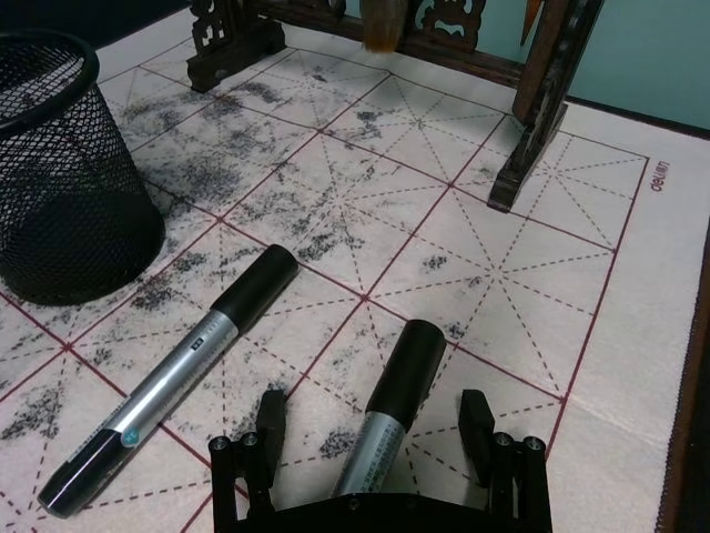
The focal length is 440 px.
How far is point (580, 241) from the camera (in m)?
0.242
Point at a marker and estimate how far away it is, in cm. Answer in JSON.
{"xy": [405, 360], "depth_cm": 17.9}
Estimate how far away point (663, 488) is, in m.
0.162
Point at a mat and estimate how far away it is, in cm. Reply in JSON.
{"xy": [499, 255], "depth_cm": 23.6}
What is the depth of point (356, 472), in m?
0.155
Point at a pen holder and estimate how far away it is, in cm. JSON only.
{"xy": [67, 167], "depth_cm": 17.5}
